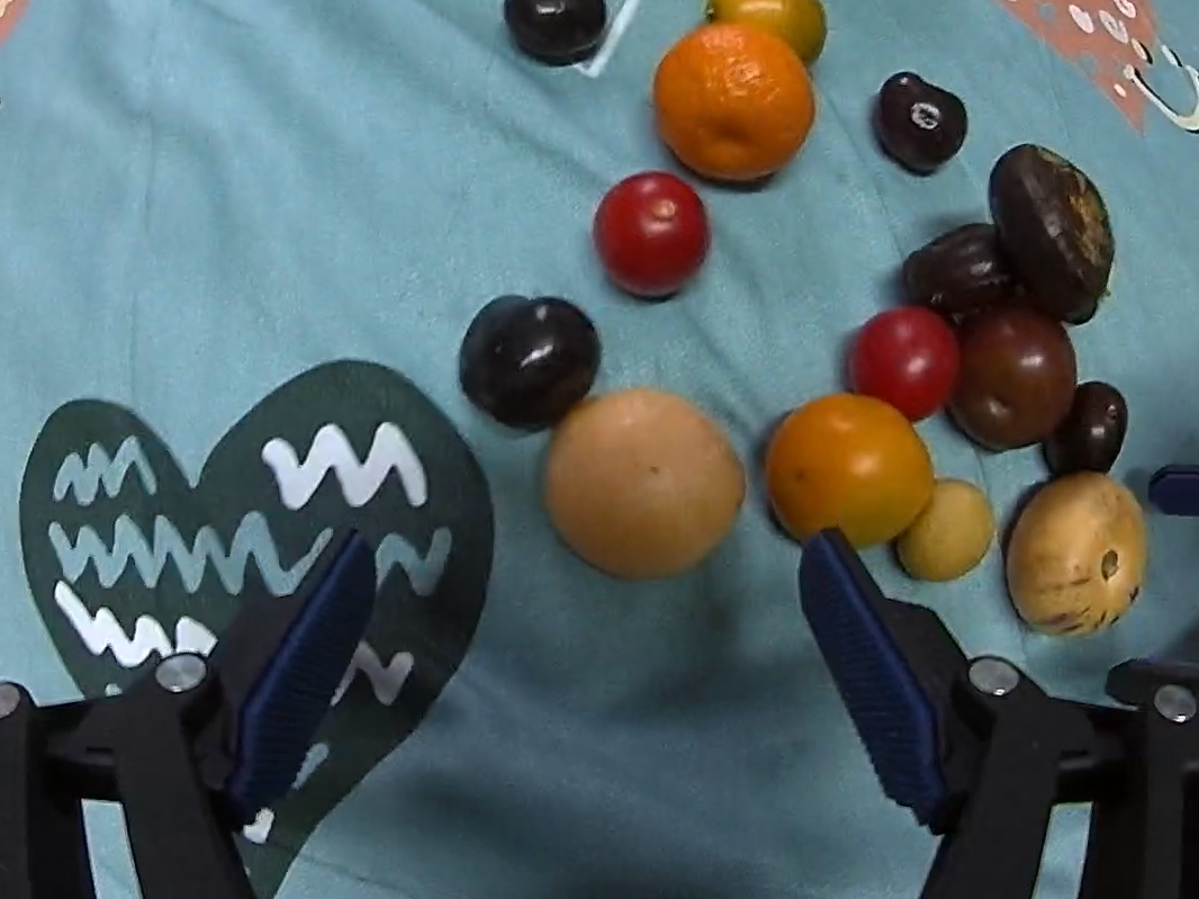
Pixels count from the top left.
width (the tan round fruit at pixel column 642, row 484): 4 cm.
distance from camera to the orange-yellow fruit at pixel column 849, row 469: 14 cm.
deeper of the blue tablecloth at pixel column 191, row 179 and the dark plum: The blue tablecloth.
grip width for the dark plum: 3 cm.
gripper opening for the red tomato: 3 cm.
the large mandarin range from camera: 17 cm.
